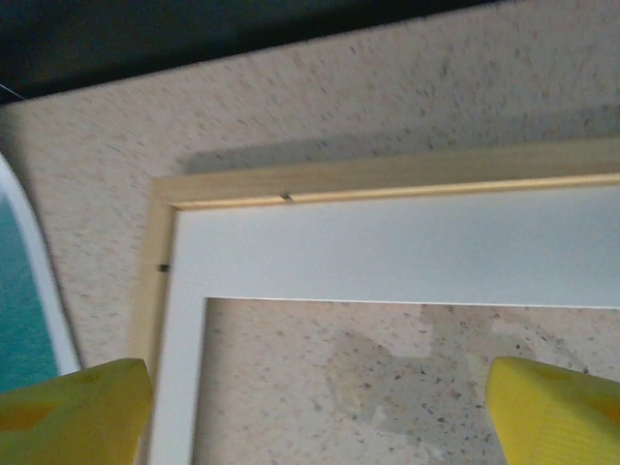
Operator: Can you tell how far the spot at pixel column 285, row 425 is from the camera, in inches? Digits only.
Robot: 7.7
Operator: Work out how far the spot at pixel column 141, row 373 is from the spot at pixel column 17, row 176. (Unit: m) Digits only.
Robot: 0.313
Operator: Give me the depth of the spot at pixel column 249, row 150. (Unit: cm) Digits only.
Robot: 23.9
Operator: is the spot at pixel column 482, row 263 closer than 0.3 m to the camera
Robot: yes
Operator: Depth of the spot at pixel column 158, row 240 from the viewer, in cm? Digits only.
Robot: 21.9
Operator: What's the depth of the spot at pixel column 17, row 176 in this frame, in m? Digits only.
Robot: 0.312
